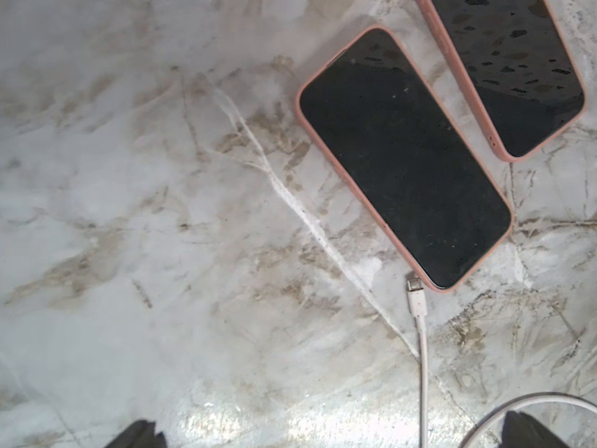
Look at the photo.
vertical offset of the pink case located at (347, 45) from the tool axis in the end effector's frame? 8.2 cm up
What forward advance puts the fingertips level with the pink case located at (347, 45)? 16.8 cm
